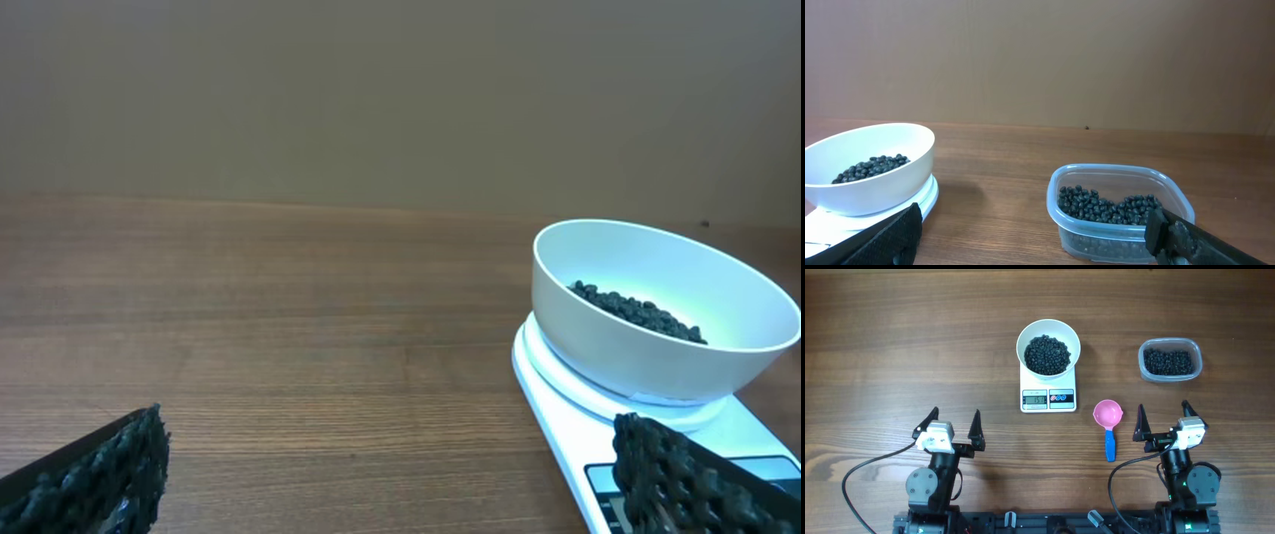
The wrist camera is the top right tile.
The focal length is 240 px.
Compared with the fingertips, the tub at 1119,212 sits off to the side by 4.2 inches right.
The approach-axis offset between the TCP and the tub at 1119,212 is 6.7 inches.
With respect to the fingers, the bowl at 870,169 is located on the left.
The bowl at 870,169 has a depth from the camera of 13.6 inches.
